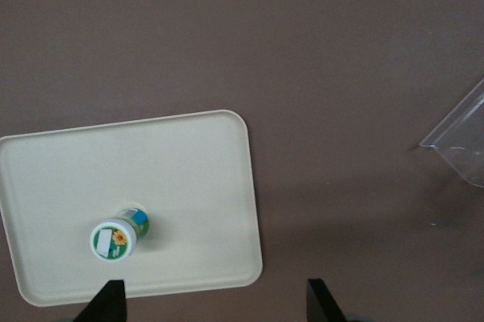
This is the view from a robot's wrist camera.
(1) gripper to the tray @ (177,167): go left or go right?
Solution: Confirmed: left.
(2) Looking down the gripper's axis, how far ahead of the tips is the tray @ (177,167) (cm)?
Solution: 31.1 centimeters or so.
